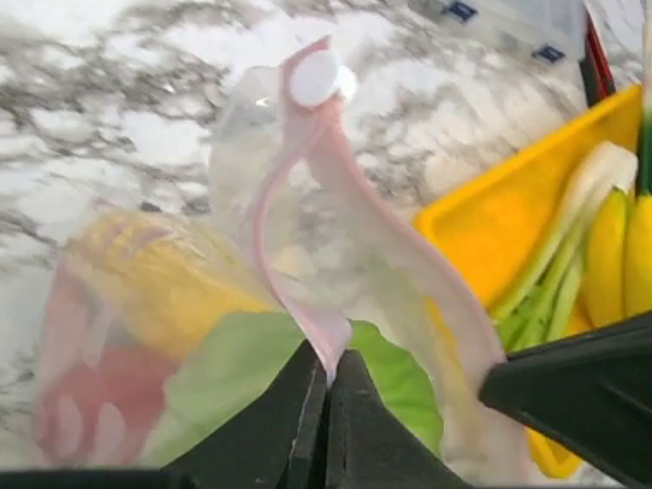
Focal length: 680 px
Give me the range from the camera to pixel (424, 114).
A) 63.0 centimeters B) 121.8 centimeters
A)
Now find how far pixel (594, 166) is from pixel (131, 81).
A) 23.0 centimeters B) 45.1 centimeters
B)
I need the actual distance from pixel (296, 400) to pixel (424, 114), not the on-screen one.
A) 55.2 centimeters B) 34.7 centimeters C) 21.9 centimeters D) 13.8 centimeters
A)
